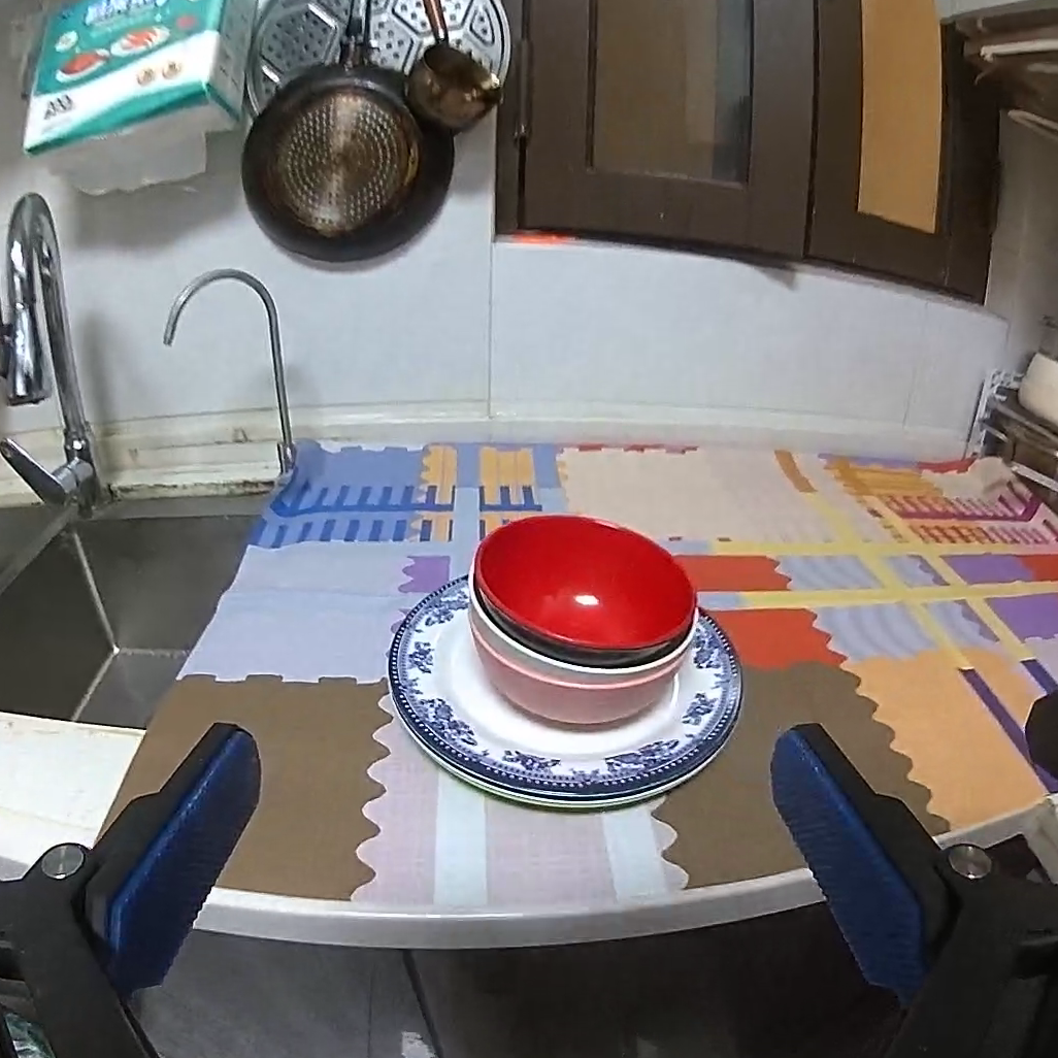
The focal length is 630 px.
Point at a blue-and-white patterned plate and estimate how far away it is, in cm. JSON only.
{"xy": [520, 758], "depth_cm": 31.4}
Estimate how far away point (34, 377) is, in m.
0.383
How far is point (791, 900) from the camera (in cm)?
27.1
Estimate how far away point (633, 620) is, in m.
0.355
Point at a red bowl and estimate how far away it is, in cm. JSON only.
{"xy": [576, 581], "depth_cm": 37.3}
